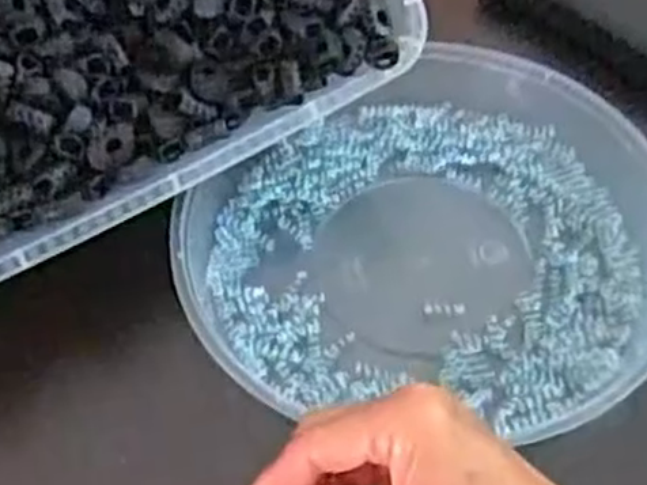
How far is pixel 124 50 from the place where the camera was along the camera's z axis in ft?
1.489

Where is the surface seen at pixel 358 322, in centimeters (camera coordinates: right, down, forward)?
(1.7, 3.9, 46.8)

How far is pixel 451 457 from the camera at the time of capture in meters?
0.317

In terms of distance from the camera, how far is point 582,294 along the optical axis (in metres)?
0.471

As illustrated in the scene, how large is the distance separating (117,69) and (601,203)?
0.814 ft

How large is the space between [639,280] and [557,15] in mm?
188

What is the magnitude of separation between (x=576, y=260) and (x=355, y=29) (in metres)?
0.156

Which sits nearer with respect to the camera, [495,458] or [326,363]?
[495,458]

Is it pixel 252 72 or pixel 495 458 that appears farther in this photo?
pixel 252 72

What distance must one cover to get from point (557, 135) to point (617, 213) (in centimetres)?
5.6

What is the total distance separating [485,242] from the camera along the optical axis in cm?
49.5

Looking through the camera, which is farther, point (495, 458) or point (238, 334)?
point (238, 334)

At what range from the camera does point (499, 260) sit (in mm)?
489

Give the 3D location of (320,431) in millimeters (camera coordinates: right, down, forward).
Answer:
(-1, 66, 337)

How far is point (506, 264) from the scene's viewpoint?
487mm

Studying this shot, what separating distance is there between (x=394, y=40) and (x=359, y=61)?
0.082 ft

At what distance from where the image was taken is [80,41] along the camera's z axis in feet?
1.475

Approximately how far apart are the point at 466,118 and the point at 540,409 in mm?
179

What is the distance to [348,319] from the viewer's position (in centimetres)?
46.9

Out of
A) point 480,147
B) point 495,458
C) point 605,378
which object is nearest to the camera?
point 495,458

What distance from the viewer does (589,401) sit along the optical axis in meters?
0.426

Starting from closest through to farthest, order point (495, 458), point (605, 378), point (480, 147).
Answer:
1. point (495, 458)
2. point (605, 378)
3. point (480, 147)

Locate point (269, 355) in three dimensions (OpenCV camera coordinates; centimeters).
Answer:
(-2.5, 5.2, 45.0)
